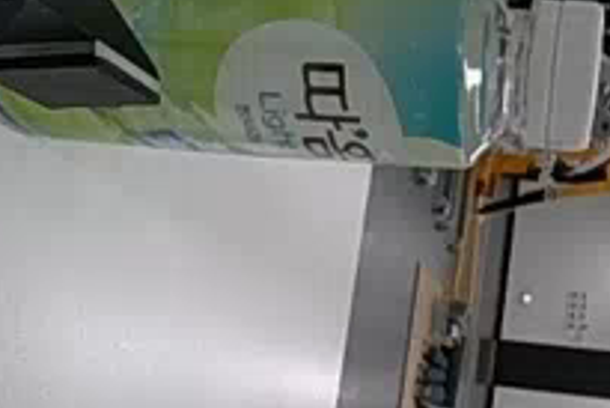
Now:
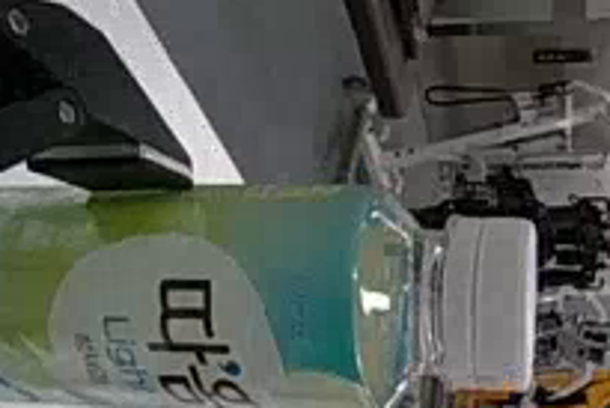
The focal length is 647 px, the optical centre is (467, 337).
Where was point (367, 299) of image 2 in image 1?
[468, 74]
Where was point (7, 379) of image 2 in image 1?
[180, 135]
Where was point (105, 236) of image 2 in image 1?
[252, 19]
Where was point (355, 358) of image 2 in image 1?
[458, 126]
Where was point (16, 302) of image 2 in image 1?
[185, 74]
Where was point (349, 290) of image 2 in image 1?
[455, 73]
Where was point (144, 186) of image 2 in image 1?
out of view
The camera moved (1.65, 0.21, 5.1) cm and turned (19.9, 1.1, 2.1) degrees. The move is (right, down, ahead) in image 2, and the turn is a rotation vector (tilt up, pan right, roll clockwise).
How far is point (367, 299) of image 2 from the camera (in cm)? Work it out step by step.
Match in image 1: (468, 74)
Lens distortion: small
Without the rotation = (468, 74) rotated by (-19.9, -1.1, -2.1) degrees = (451, 312)
Disparity in x = 451 − 367 = 84 px
Pixels from centre = 451 − 467 = -16 px
Depth = (focal length × move right − pixels from centre × move ahead) / disparity = (647 × 1.65 − (-16) × 5.1) / 84 = (1067.55 − (-81.6)) / 84 = 1149.15 / 84 = 13.7 cm
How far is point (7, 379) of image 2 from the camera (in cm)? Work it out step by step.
Match in image 1: (180, 135)
Lens distortion: too large to triangulate
Depth ≈ 15.3 cm
